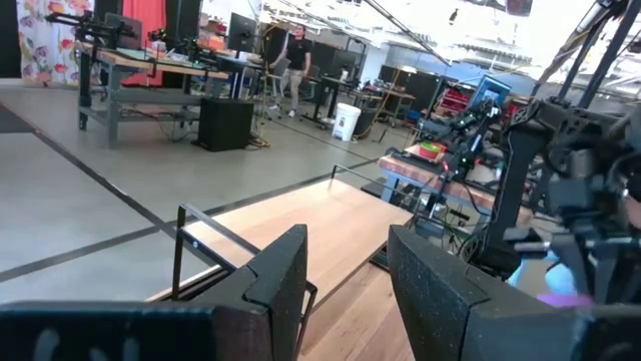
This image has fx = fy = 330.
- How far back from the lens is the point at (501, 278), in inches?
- Approximately 23.9 inches.
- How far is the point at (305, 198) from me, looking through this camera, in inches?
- It's about 23.8 inches away.
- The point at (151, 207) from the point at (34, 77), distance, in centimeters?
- Roughly 343.7 centimeters.
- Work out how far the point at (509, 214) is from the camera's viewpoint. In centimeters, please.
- About 63.4 centimeters from the camera.
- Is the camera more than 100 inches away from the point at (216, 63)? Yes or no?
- yes
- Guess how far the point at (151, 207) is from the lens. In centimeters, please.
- Looks like 237.1 centimeters.
